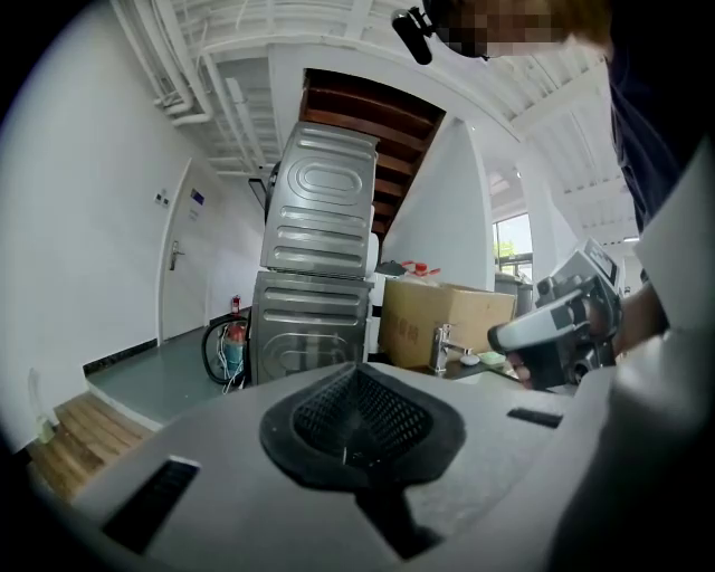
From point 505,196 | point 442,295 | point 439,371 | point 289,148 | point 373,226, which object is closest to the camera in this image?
point 439,371

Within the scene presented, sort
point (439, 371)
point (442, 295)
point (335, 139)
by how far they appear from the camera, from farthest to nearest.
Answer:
point (335, 139), point (442, 295), point (439, 371)

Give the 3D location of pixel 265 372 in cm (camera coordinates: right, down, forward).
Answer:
(-41.3, 40.1, 65.7)

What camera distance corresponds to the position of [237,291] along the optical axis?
9.919 ft

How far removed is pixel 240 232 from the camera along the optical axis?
2.891m

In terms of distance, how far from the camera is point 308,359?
71.0 centimetres

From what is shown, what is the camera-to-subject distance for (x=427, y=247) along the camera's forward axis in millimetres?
1597

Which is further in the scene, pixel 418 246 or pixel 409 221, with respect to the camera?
pixel 409 221

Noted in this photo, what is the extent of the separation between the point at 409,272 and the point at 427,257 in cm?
76.7

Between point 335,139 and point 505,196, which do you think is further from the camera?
point 505,196

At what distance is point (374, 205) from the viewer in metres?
1.982

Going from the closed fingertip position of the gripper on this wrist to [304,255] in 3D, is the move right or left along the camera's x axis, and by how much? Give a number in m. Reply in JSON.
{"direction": "left", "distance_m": 0.235}

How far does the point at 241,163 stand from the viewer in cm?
173.2

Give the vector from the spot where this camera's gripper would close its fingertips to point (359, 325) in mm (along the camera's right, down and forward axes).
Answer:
(3, 141, 660)

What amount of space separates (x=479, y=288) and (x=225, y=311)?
12.002ft

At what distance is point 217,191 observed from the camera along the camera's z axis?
1.907 meters

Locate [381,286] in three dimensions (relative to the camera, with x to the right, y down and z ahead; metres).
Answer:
(0.206, 0.021, 1.398)

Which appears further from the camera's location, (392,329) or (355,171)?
(392,329)

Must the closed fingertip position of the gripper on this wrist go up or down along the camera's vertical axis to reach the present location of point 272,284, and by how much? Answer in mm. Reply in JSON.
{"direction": "up", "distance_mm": 52}

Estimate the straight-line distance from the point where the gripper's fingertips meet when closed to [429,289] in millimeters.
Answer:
646

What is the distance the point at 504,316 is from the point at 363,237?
809mm

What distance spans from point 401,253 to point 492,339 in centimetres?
207.6

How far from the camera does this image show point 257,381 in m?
0.644

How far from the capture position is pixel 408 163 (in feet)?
5.202

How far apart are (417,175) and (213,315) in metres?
3.616

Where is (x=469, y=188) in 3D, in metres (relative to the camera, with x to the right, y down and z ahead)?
(0.882, -0.751, 1.072)

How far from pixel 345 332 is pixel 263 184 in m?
2.640
